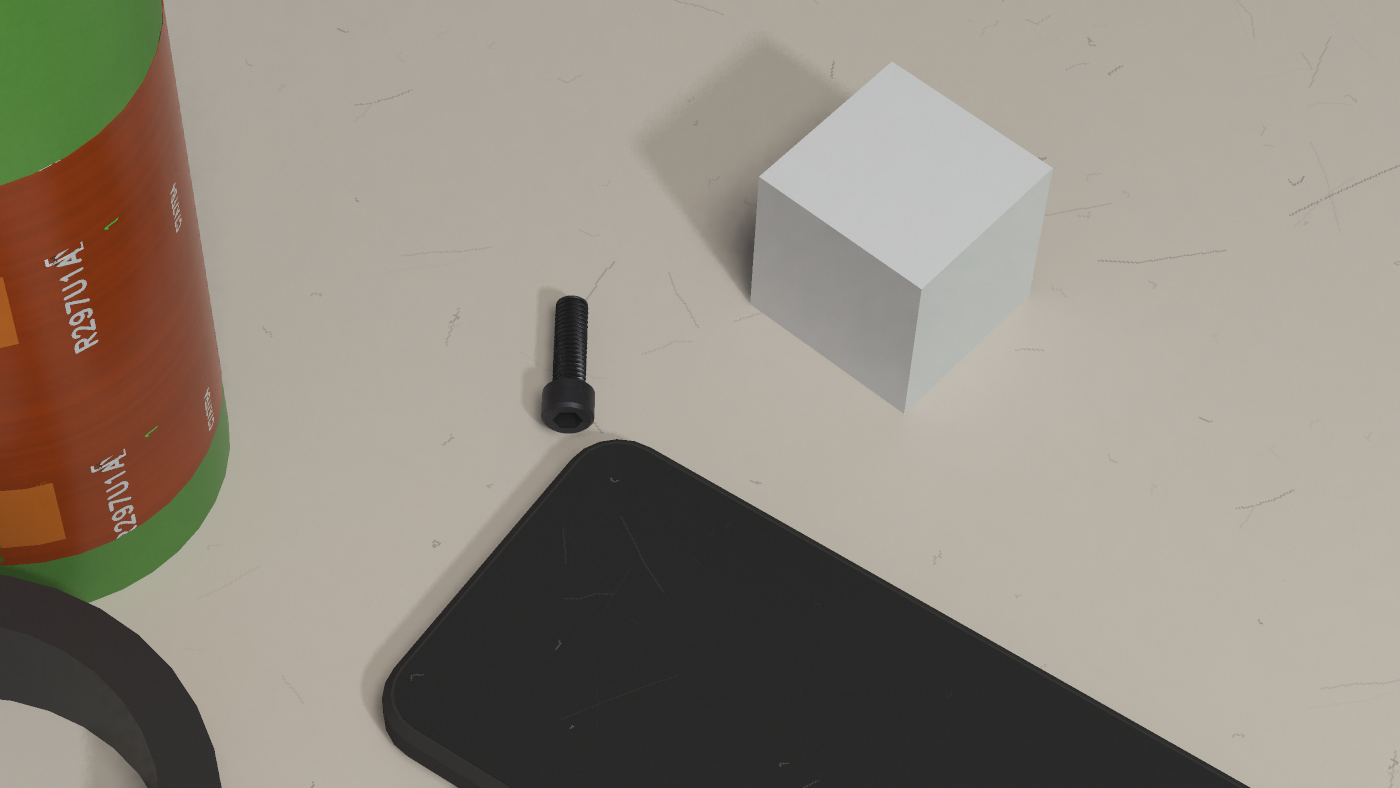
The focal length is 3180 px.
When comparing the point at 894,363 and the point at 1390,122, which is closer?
the point at 894,363

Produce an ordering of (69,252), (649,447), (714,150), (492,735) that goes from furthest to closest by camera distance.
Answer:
1. (714,150)
2. (649,447)
3. (492,735)
4. (69,252)

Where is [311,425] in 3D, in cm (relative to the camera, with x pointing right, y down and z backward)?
(-6.8, 0.6, -55.8)

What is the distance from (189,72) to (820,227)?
0.14m

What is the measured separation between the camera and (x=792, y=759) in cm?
51.2

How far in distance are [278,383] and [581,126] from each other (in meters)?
0.08

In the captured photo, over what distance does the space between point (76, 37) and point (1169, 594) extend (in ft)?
0.70

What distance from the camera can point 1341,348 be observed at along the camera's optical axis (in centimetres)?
57.5

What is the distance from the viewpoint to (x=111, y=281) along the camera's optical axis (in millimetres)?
478

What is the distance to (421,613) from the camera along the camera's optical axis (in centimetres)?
53.6

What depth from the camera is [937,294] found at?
0.54 metres

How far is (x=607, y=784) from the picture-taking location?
0.51 metres

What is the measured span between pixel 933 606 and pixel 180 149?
0.15 m

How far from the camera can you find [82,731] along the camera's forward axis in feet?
1.71

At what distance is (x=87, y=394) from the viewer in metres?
0.49

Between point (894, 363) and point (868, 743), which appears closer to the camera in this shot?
point (868, 743)

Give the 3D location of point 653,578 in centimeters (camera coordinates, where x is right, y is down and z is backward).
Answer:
(-0.8, 3.1, -53.2)
